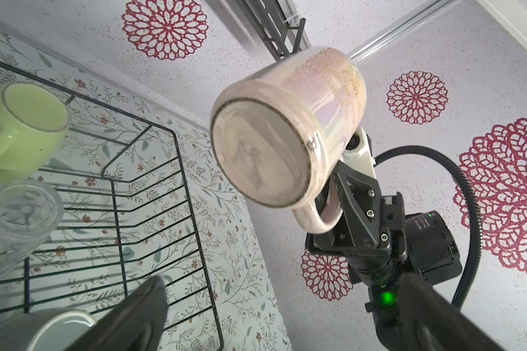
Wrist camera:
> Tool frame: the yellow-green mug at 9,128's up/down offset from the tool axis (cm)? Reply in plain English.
You need 0.3 cm up.
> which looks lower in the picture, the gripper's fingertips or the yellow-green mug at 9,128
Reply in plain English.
The gripper's fingertips are lower in the picture.
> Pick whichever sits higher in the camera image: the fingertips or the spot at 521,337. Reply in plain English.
The fingertips are higher in the camera image.
